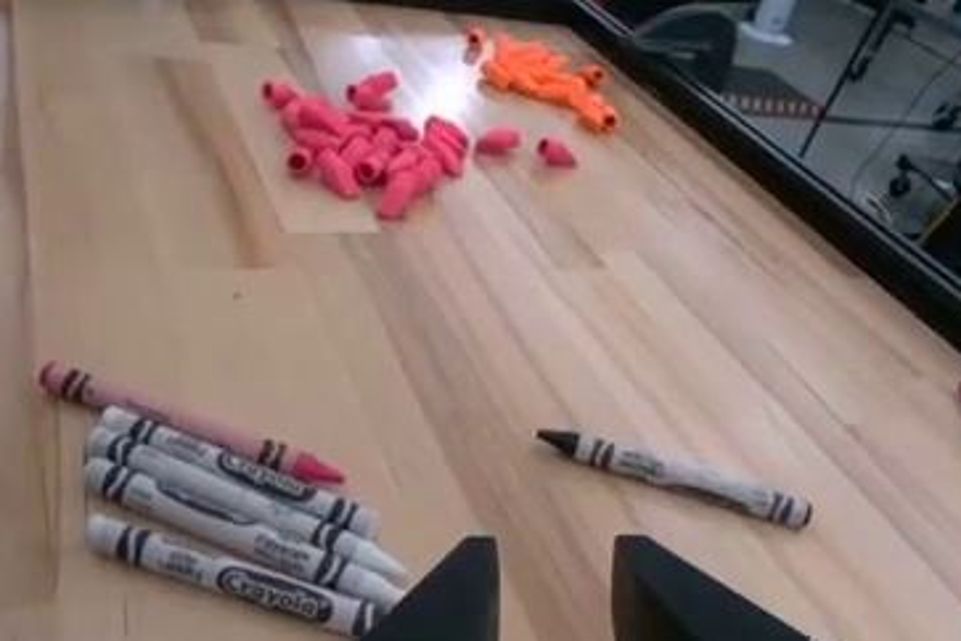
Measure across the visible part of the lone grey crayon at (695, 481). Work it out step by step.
True size ≈ 9.2 cm
Edges: (538, 432), (811, 517)
Size in the image = √((811 - 538)² + (517 - 432)²) = 286 px
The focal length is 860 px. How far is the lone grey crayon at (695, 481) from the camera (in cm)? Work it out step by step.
Depth = focal length · true size / size in the image = 860 · 9.2 / 286 = 27.7 cm
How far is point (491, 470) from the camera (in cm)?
26.5
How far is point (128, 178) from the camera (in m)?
0.347
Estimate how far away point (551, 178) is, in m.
0.444
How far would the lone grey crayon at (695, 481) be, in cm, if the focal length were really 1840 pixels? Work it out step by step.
Depth = focal length · true size / size in the image = 1840 · 9.2 / 286 = 59.2 cm
